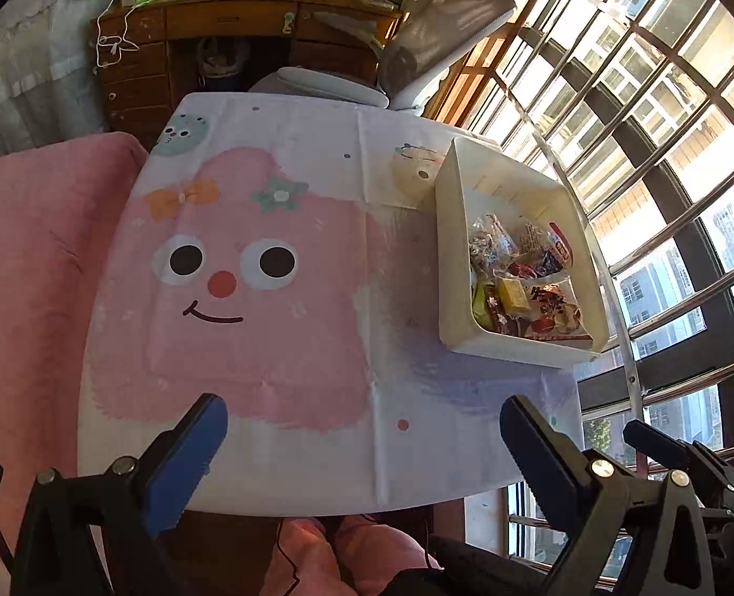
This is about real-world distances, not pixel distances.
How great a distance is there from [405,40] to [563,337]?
3.101 feet

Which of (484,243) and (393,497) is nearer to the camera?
(393,497)

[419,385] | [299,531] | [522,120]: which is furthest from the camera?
[522,120]

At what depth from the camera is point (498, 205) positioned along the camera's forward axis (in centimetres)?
52.5

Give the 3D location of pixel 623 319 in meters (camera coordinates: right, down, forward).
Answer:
(0.433, 0.034, 0.423)

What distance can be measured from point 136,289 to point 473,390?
42.1 centimetres

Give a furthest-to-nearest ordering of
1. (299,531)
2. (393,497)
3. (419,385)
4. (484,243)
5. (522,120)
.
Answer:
(522,120) > (299,531) > (484,243) > (419,385) > (393,497)

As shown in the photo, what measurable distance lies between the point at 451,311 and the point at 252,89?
0.92 m

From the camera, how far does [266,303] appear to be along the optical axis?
348mm

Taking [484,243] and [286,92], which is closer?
[484,243]

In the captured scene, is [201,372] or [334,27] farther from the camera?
[334,27]

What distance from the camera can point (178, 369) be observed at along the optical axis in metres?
0.29

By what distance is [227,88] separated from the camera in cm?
123.6

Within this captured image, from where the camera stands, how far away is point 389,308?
0.39 m

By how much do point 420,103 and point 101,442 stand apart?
91.4 cm

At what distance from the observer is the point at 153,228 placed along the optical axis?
0.35 metres

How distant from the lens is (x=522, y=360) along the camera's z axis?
1.260 feet

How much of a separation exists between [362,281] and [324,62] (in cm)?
105.0

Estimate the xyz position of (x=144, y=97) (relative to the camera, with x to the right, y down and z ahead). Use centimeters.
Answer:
(-92.7, -85.4, 93.4)

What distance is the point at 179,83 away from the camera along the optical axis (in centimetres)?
100.7

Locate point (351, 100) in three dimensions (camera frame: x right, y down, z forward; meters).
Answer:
(-0.028, -0.390, 0.559)

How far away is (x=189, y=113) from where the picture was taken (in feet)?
1.46

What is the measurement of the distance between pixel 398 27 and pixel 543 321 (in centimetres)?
111.3
